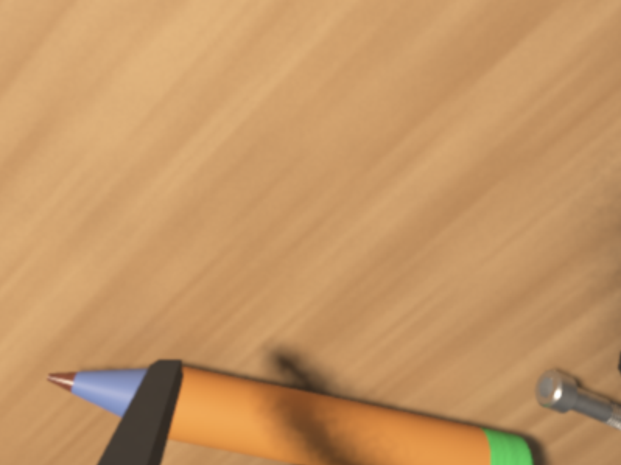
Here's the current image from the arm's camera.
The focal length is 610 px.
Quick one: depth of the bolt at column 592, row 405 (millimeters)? approx. 129 millimetres
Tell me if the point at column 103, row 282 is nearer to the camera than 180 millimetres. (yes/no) yes
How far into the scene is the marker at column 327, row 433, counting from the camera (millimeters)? approx. 122 millimetres
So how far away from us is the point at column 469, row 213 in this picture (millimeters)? approx. 115 millimetres
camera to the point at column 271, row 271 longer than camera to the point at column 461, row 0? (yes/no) yes
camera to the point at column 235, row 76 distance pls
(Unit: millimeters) approx. 102 millimetres
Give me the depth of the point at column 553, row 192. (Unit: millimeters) approx. 114 millimetres
